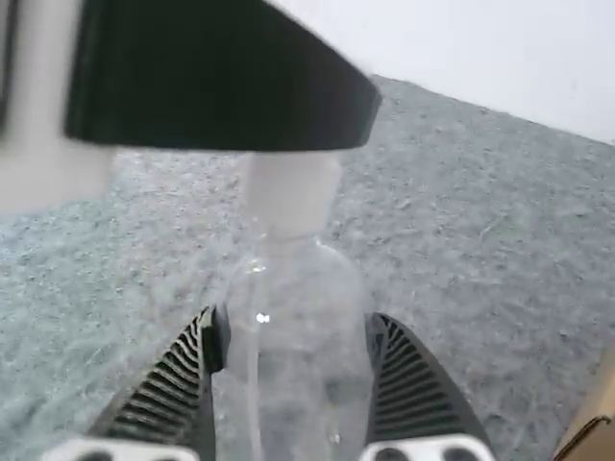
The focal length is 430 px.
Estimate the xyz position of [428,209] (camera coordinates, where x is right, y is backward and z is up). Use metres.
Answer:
(0.078, -0.302, 0.015)

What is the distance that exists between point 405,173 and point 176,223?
0.173m

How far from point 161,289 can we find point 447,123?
10.67 inches

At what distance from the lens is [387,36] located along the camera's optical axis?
1.388 ft

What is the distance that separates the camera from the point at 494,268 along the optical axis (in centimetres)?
26.4

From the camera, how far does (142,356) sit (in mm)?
235

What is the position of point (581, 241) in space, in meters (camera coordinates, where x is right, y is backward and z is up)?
(0.170, -0.278, -0.007)

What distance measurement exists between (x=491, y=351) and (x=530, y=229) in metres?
0.101

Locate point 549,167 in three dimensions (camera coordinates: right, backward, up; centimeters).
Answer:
(17.8, -33.3, 4.9)

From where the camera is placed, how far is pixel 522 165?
1.100 feet

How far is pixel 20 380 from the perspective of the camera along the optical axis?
23.1 centimetres

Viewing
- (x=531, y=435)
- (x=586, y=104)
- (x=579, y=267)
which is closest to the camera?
(x=531, y=435)

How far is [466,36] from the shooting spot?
381mm

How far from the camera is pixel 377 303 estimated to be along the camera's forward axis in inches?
9.82

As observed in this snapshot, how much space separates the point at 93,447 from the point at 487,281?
231mm

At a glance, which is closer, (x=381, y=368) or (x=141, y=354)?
(x=381, y=368)

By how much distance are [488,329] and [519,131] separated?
20.7 centimetres

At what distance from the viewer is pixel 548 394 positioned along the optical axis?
0.687ft

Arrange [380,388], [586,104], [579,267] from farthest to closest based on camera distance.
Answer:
[586,104]
[579,267]
[380,388]

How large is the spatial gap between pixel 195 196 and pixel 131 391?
24.9 centimetres

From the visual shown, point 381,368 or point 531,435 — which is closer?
point 381,368

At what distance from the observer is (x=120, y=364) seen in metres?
0.233
